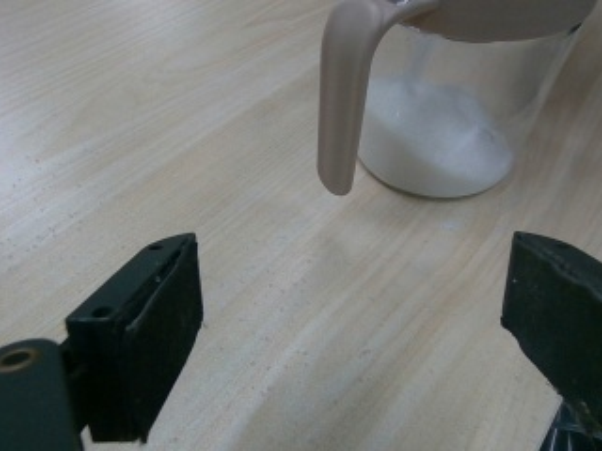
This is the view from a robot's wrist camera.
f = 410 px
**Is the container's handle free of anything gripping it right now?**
Yes, nothing is gripping it.

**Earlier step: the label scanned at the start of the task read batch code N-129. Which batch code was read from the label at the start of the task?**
N-129

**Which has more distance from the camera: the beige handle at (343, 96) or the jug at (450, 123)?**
jug

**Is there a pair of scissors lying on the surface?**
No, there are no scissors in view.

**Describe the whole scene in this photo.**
A clear container with a beige handle and top stands on a light wood-grain surface, with something whitish visible in its lower part. Dark gripper jaws reach in from the left and right edges, with open space between them.

